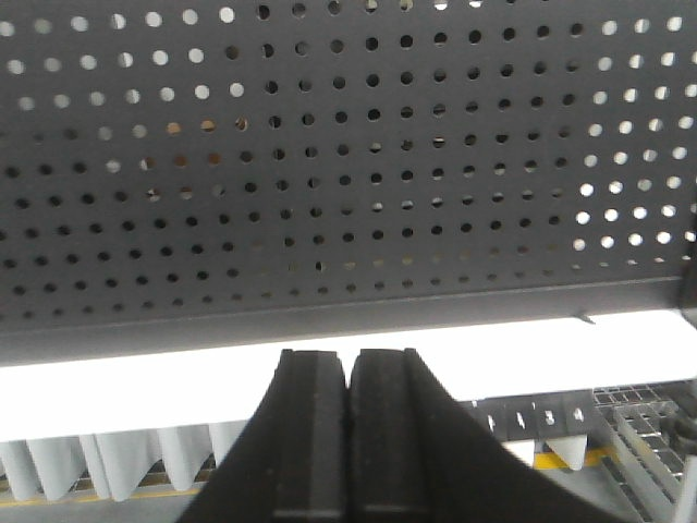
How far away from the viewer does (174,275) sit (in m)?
0.294

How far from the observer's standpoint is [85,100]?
25.1 centimetres

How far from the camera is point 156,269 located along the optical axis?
288 millimetres

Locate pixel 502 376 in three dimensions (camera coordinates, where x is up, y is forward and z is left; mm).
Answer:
(-72, 294, -84)

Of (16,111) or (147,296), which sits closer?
(16,111)

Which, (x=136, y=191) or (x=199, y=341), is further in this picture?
(x=199, y=341)

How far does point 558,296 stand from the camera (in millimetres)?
311

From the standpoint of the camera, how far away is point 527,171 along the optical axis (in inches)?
10.94

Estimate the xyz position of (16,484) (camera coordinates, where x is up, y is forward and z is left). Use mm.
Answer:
(-521, 1170, 717)

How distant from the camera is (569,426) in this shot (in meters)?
0.296

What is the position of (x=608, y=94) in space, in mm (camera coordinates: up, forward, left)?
(73, 265, -127)

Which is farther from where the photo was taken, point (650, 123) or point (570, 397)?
point (570, 397)

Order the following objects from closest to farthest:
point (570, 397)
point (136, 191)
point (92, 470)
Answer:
point (136, 191) < point (570, 397) < point (92, 470)

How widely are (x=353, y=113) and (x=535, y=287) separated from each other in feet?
0.474

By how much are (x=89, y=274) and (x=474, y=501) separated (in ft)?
0.885

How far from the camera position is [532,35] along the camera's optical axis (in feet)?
0.826

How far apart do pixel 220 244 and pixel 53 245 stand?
84 millimetres

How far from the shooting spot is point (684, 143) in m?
0.278

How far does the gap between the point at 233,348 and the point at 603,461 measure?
3.966 feet

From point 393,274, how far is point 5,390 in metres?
0.219

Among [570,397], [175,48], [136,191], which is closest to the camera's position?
[175,48]

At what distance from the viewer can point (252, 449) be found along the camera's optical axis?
0.256ft

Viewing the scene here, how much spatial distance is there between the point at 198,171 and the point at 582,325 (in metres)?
0.225
